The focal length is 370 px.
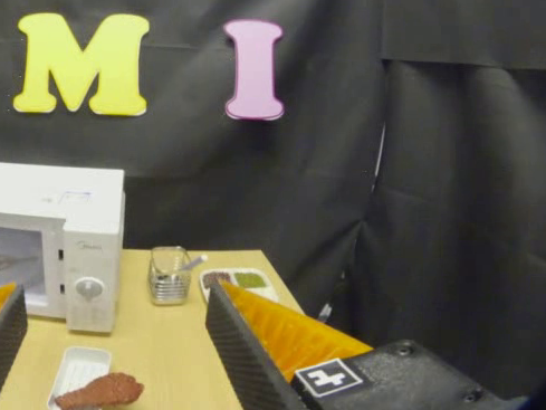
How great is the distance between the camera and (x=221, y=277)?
0.832m

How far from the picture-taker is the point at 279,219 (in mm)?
1112

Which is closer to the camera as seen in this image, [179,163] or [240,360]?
[240,360]

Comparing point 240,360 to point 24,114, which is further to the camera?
point 24,114

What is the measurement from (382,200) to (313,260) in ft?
1.043

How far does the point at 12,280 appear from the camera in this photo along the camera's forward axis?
21.40 inches

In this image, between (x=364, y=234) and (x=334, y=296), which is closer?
(x=364, y=234)

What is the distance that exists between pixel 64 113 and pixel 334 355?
95.1 cm

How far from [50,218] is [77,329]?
24.6cm

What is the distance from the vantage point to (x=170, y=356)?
0.560 meters

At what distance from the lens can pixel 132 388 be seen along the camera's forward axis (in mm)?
386

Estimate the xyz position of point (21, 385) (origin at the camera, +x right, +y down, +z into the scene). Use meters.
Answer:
(-0.322, 0.339, 0.381)

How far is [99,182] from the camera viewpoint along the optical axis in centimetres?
61.7

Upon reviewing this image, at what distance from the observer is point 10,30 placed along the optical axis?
0.639 metres

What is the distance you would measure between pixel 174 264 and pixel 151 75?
55.7 cm

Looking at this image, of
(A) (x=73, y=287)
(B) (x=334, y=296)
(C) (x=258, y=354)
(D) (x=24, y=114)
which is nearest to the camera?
(C) (x=258, y=354)

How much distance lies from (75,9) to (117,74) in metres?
0.244

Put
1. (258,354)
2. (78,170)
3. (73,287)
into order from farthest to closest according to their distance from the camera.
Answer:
1. (78,170)
2. (73,287)
3. (258,354)

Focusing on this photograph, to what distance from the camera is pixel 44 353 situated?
463mm

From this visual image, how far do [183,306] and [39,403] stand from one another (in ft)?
1.230

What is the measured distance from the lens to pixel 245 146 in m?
0.987

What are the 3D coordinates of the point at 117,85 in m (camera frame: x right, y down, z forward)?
(-0.394, -0.358, 0.825)

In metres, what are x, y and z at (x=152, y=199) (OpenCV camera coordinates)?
(-0.333, -0.016, 0.952)
